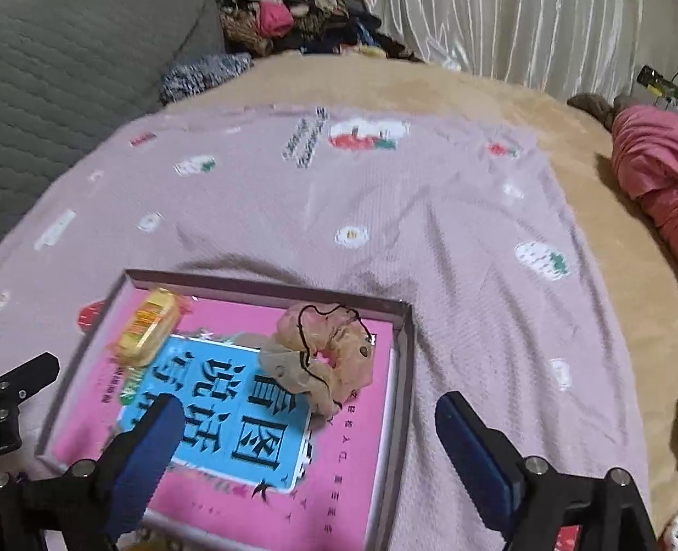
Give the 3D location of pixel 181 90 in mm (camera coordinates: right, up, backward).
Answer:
(-493, 615, -891)

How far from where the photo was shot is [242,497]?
0.202 metres

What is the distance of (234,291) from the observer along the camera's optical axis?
0.318m

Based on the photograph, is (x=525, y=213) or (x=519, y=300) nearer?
(x=519, y=300)

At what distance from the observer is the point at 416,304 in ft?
1.035

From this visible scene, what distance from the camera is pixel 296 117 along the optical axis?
63.0 centimetres

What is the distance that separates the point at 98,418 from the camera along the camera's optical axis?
0.233 m

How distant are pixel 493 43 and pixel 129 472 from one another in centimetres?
254.8

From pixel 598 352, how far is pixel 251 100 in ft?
2.917

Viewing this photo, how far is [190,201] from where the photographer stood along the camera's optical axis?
17.04 inches

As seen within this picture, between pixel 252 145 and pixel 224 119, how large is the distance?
7.03 inches

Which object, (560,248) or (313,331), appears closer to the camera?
(313,331)

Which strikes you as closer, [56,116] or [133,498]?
[133,498]

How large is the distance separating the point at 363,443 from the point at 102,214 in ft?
1.601

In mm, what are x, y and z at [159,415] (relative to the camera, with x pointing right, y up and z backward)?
(-56, -44, -89)

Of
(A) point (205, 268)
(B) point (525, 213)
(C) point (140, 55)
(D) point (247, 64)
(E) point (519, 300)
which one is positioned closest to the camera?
(E) point (519, 300)

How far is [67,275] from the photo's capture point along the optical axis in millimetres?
347

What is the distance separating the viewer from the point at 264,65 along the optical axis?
114.6 centimetres

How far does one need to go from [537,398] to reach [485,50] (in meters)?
2.343

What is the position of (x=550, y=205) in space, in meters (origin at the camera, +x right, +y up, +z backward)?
(0.330, 0.114, -0.443)

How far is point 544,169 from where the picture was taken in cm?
52.1

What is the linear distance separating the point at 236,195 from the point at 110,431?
13.08 inches

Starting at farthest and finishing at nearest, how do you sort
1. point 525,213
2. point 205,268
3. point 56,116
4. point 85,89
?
point 85,89 → point 56,116 → point 525,213 → point 205,268
